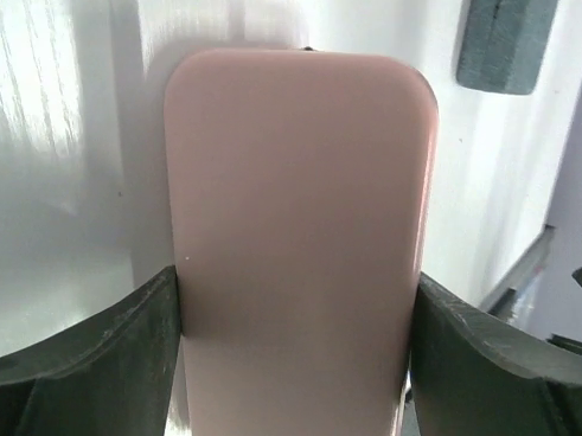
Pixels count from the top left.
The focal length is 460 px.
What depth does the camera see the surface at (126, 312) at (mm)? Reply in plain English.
Along the camera's viewing axis, the surface at (126, 312) is 104 mm out.

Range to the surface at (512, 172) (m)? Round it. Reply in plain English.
Looking through the camera, the surface at (512, 172) is about 0.46 m away.

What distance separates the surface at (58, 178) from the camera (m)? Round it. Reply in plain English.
From the lens, the surface at (58, 178) is about 0.12 m away.

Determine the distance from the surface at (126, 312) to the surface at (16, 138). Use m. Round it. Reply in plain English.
The surface at (126, 312) and the surface at (16, 138) are 0.05 m apart.

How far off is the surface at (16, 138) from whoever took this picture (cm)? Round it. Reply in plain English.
From the viewpoint of this photo, the surface at (16, 138) is 11 cm away.

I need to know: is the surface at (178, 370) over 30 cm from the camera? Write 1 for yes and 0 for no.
0

